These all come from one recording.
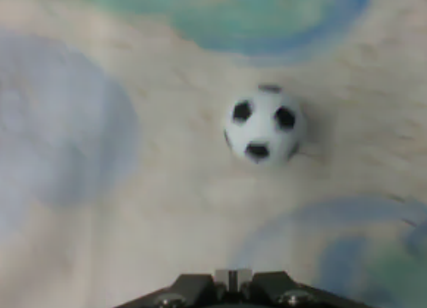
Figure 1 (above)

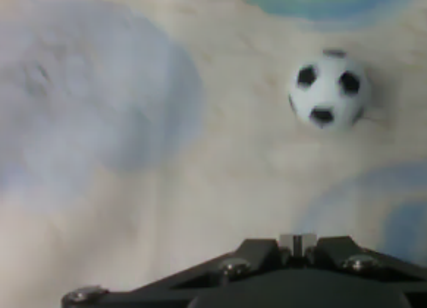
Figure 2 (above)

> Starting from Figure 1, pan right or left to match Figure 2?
left
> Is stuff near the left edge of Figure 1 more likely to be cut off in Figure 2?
no
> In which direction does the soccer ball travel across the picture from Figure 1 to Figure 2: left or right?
right
